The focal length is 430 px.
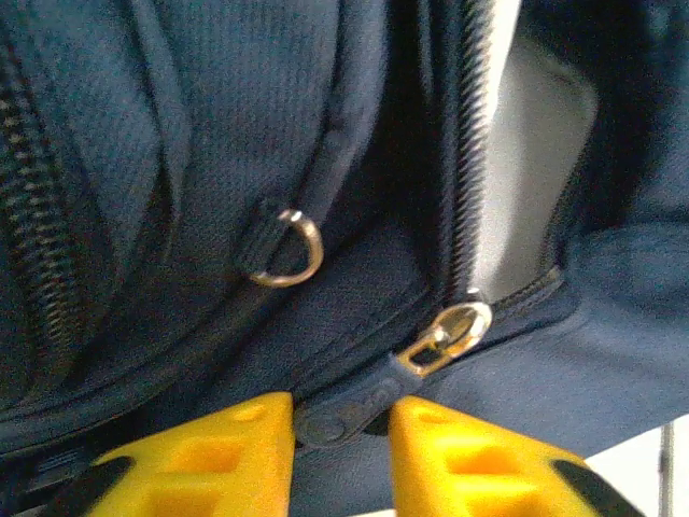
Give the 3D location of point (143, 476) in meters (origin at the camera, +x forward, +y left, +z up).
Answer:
(0.060, 0.028, -0.031)

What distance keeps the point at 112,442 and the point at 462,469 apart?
0.097 meters

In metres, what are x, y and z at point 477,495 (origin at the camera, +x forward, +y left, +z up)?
(0.059, -0.020, -0.033)

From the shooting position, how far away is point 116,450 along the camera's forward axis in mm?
67

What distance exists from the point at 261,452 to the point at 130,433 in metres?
0.069

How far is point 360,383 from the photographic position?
0.088m

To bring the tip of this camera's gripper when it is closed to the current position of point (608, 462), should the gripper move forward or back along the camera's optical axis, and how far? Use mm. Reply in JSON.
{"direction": "forward", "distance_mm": 107}

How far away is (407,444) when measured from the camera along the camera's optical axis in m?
0.074

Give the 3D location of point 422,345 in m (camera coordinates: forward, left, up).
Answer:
(0.090, -0.018, -0.018)

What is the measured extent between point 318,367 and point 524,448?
0.147 ft

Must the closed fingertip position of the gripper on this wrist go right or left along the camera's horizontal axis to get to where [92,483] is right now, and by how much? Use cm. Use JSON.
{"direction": "left", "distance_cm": 3.5}

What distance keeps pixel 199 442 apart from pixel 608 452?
8.32 inches

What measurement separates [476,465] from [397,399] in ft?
0.064

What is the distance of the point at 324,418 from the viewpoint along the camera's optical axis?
8.9cm

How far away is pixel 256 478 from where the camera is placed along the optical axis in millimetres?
61

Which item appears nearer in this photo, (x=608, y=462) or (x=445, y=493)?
(x=445, y=493)

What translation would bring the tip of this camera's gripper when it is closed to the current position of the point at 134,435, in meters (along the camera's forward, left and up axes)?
(0.022, 0.057, -0.014)

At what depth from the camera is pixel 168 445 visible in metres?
0.069

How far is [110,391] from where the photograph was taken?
0.332ft

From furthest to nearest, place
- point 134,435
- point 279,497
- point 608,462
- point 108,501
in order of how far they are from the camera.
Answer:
point 608,462 → point 134,435 → point 279,497 → point 108,501

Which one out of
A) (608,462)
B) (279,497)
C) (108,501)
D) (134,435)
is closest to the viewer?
(108,501)

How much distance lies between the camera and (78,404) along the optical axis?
0.101 metres

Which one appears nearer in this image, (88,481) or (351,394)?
(88,481)

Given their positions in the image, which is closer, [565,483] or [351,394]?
[565,483]

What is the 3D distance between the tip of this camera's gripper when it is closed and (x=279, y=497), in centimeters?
2.2

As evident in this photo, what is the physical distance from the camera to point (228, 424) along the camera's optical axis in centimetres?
7.6
